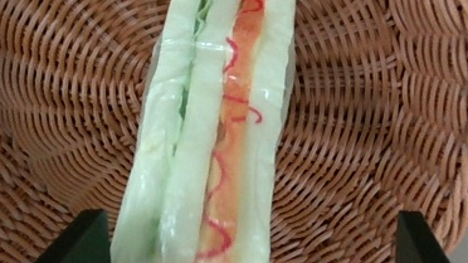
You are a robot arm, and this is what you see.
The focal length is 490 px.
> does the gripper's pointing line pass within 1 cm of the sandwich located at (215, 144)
no
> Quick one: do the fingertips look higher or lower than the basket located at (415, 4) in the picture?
lower
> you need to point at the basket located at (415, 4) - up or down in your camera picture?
up
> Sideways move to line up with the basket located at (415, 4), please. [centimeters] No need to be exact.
right 7 cm
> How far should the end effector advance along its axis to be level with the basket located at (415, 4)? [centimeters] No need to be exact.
7 cm
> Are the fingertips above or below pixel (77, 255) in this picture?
above
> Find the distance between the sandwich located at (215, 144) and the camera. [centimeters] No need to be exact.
17 cm
